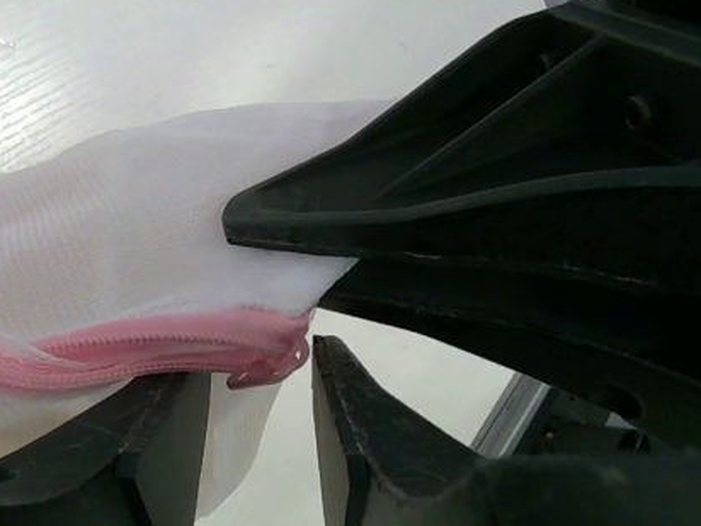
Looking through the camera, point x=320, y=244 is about 4.8 inches away.
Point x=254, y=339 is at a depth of 4.7 inches.
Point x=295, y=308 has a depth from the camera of 4.8 inches.
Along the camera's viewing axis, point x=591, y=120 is 4.9 inches out.
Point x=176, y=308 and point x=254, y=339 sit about 0.6 inches from each other.
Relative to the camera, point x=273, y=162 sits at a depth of 5.8 inches.
